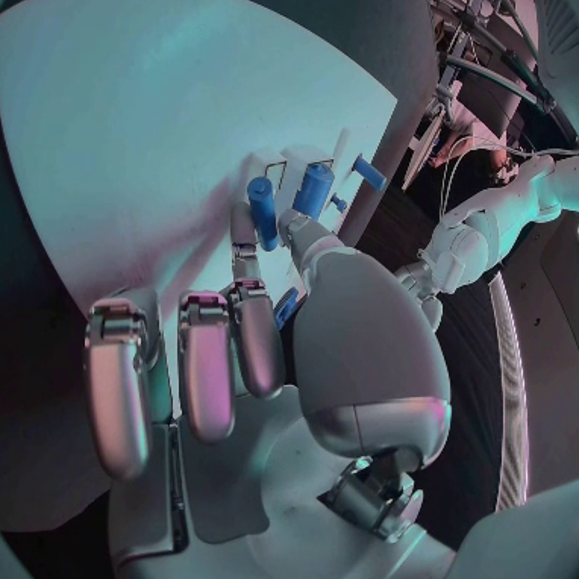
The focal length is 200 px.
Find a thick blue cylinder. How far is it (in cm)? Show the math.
Pixel: (309, 199)
Opposite edges: (301, 185), (327, 195)
Size in pixels = √((327 - 301)² + (195 - 185)²) = 28 px
Actual size ≈ 2.1 cm
Depth = focal length × actual size / size in pixels = 200 × 2.1 / 28 = 15.0 cm
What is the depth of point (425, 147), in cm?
116.9
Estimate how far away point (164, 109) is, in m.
0.06
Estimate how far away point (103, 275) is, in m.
0.08
